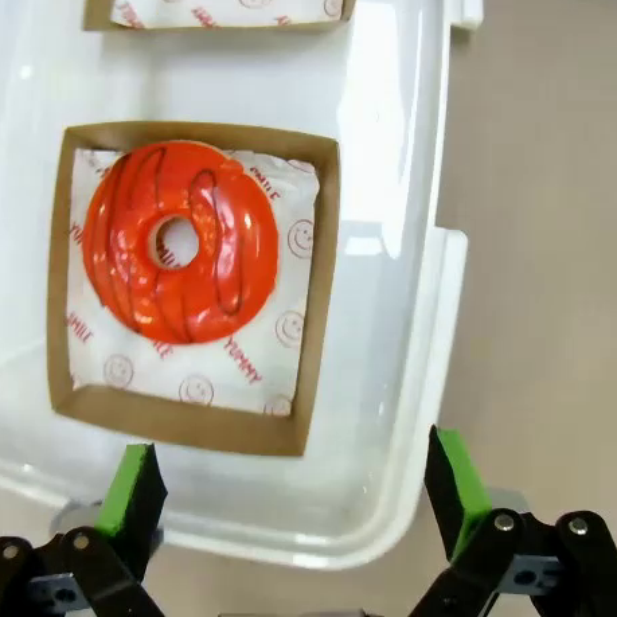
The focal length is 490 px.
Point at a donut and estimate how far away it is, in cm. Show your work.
Pixel: (199, 301)
Opposite edges: (180, 141), (180, 343)
Span in pixels = 343 - 141 = 202 px
Real span: about 8.9 cm
Depth = focal length * real span / span in pixels = 490 * 8.9 / 202 = 21.6 cm
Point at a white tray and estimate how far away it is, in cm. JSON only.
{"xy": [364, 85], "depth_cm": 21.4}
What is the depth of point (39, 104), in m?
0.247
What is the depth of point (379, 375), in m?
0.233
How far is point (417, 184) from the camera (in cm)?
21.5
